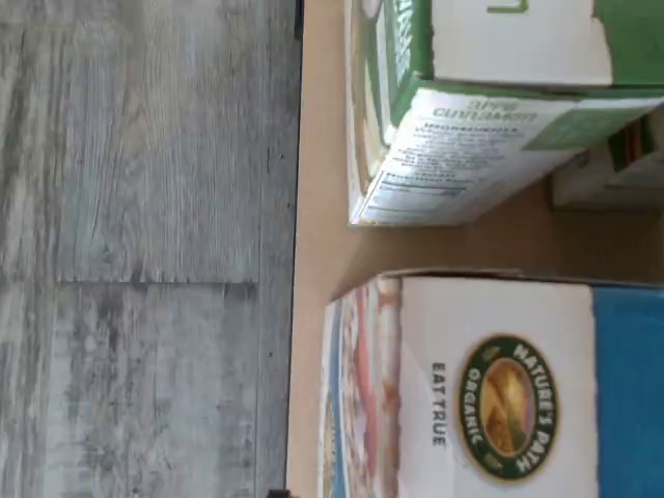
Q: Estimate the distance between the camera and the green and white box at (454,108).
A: 0.153 m
